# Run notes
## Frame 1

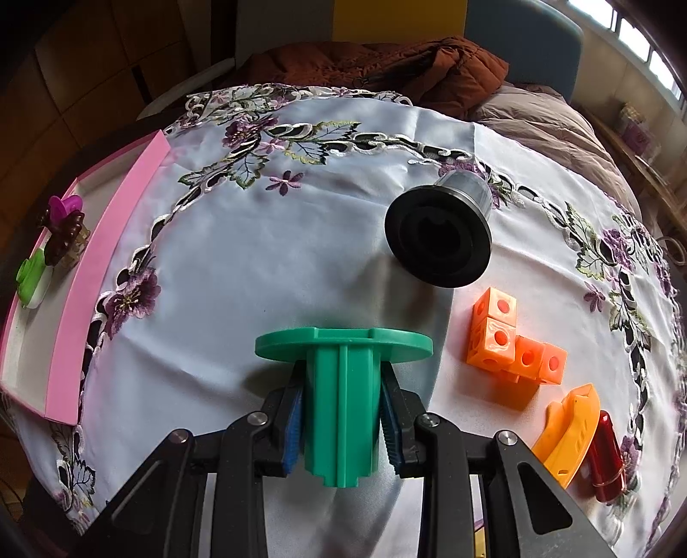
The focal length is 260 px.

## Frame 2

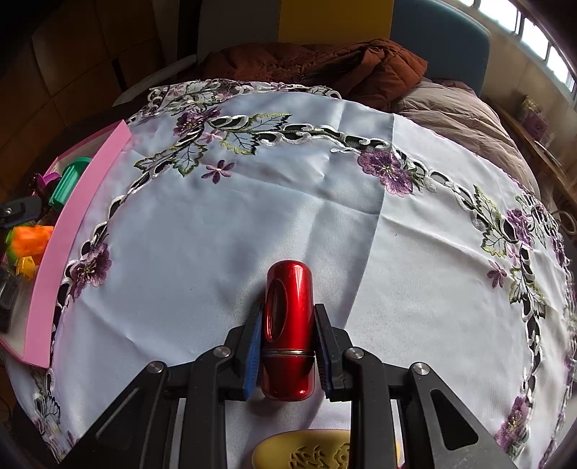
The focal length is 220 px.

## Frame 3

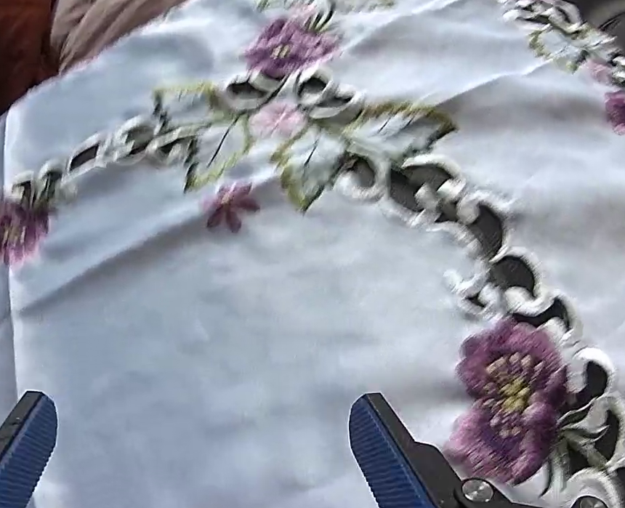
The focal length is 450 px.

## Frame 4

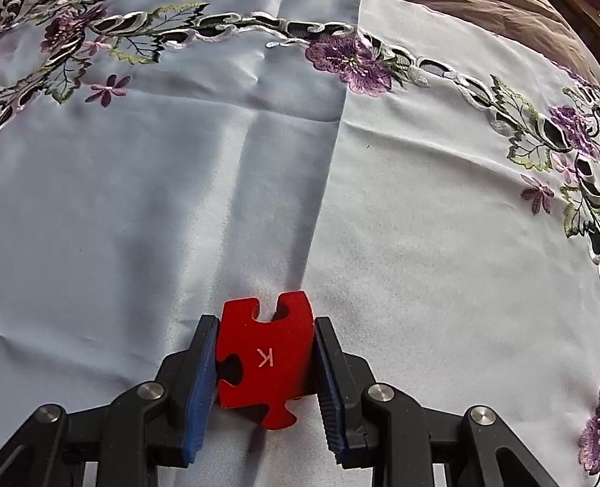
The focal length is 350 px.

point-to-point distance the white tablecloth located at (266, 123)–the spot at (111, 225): 91 mm.
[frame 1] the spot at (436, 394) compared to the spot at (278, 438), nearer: The spot at (278, 438).
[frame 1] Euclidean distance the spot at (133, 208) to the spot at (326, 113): 221 mm.
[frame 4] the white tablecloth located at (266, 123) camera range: 168 mm.
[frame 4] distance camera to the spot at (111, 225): 133 mm.
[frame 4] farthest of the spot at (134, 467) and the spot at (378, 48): The spot at (378, 48).
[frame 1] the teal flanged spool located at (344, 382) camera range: 89 mm.
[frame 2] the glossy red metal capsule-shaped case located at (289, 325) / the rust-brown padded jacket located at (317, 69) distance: 544 mm.
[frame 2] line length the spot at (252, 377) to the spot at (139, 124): 363 mm.
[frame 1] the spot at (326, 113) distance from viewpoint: 235 mm.
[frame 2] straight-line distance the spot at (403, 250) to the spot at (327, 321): 84 mm.
